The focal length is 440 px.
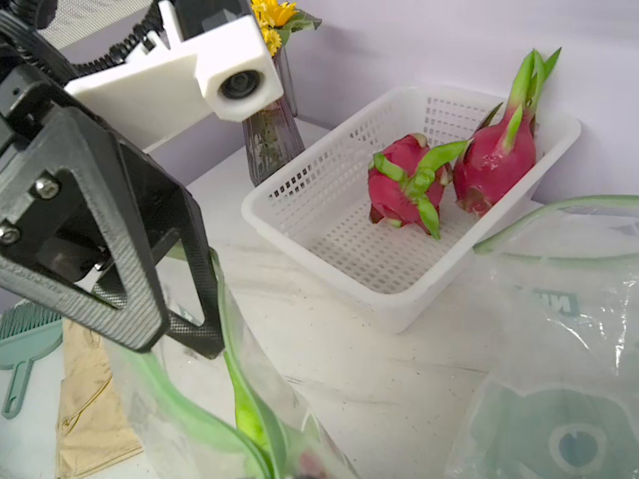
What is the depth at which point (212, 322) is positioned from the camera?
7.54 inches

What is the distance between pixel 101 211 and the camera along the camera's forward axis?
0.459 ft

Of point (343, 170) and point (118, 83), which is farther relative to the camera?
point (343, 170)

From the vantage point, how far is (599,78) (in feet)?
1.701

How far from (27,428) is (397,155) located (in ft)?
1.819

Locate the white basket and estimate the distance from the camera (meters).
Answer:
(397, 305), 0.409 meters

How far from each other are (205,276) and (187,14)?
10.3 centimetres

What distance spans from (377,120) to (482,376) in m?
0.371

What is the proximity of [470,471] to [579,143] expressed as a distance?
1.263 feet

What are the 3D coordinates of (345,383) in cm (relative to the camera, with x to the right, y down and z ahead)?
(2.5, 14.6, 47.6)

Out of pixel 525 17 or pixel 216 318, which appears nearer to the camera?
pixel 216 318

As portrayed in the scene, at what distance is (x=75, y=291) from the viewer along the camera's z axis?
14.0 centimetres

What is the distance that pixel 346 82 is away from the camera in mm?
800

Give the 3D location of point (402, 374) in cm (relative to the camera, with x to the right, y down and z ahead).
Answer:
(8.4, 13.4, 47.4)

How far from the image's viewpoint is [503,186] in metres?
0.549

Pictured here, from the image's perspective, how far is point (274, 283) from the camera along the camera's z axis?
0.597 m

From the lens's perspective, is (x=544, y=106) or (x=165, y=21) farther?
(x=544, y=106)

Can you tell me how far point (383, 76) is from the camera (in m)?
0.735
